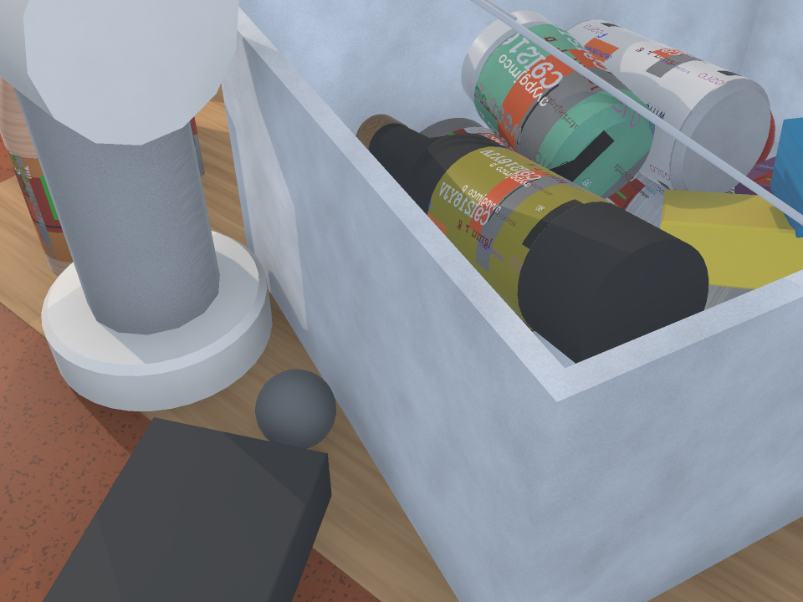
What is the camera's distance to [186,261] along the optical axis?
0.43m

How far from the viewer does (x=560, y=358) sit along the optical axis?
0.47 meters

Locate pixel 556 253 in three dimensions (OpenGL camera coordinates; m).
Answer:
(0.058, 0.018, -0.318)

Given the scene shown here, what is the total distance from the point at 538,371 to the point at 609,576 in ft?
0.43

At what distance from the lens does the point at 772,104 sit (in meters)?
0.63

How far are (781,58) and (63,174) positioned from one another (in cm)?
49.0

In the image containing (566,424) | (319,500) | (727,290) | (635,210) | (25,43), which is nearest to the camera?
(566,424)

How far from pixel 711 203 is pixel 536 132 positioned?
9.6 centimetres

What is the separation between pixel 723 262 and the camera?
0.40 meters

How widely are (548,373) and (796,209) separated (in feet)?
0.68

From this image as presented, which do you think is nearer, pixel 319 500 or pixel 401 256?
pixel 401 256

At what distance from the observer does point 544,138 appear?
0.40 metres

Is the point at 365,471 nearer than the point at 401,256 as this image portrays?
No

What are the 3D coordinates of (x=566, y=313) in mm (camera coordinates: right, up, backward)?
(60, -5, -310)

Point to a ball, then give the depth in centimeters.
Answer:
(295,409), 40.4 centimeters

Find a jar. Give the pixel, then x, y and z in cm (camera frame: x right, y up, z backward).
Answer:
(555, 105), at (7.1, 9.0, -39.4)

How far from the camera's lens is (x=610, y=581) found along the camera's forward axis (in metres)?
0.33

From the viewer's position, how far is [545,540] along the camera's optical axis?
28.2 cm

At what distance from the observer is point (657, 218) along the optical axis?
1.573ft
